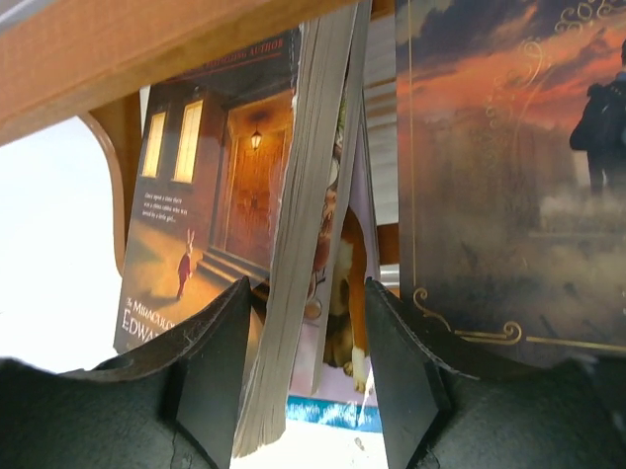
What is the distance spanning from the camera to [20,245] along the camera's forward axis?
0.457 metres

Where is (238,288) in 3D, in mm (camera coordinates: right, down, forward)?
(-25, 19, 133)

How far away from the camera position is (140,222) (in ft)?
0.734

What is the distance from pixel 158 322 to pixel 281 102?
12.9 centimetres

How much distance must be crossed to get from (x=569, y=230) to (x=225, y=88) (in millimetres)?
153

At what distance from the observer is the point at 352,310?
0.175 m

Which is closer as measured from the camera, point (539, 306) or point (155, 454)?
point (155, 454)

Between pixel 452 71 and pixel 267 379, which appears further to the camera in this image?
pixel 267 379

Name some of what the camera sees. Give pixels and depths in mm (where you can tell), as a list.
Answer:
- brown dog [346, 293]: 177 mm
- dark red-brown book [210, 186]: 186 mm
- shelf rail [145, 57]

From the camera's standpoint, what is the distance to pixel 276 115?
161 mm

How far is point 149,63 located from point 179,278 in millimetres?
139

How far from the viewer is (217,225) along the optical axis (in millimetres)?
181

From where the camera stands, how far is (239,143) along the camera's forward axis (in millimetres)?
175

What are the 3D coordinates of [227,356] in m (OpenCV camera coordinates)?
(-0.024, 0.034, 0.107)

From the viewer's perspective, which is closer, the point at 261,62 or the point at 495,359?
the point at 495,359

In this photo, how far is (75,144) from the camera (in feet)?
1.066

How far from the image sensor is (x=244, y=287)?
0.138m
